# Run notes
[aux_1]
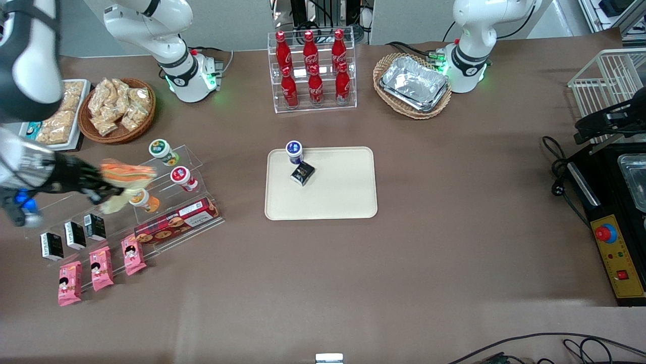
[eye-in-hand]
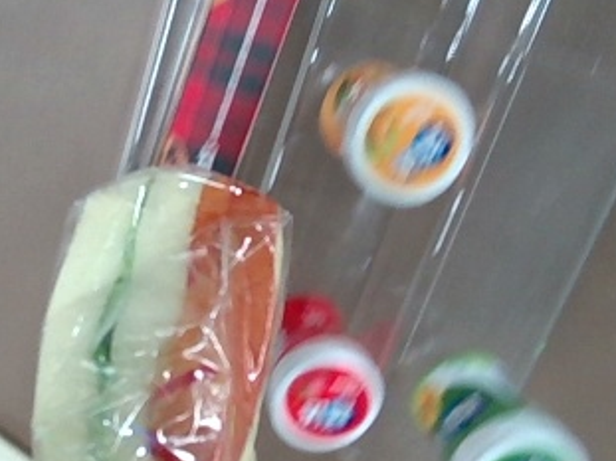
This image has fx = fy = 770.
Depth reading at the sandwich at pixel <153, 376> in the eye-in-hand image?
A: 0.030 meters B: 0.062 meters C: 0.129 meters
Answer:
C
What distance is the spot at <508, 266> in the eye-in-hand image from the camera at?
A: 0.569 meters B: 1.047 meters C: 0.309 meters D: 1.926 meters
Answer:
A
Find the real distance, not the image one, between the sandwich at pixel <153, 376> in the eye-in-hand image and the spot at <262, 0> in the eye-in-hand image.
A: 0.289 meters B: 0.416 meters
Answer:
A
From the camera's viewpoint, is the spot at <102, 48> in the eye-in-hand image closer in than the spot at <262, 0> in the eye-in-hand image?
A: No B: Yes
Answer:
A
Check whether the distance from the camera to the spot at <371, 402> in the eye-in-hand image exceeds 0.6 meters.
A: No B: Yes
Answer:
A
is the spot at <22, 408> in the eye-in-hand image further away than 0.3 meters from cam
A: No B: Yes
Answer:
B
